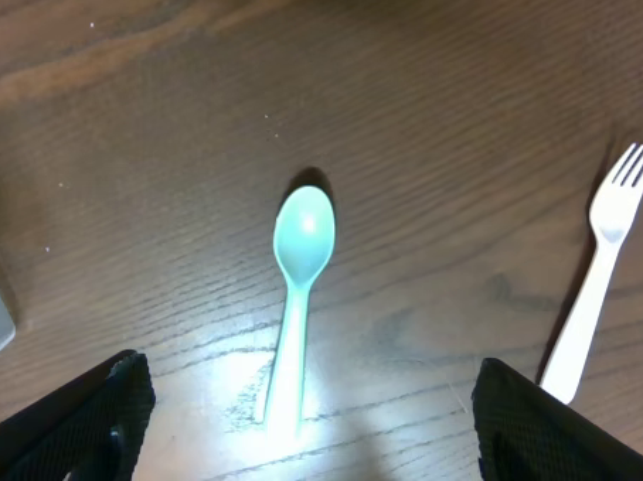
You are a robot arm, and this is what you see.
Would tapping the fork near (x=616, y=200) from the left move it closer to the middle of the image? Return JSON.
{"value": "no"}
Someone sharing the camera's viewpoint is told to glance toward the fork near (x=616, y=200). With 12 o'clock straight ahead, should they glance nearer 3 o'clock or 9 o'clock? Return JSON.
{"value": "3 o'clock"}
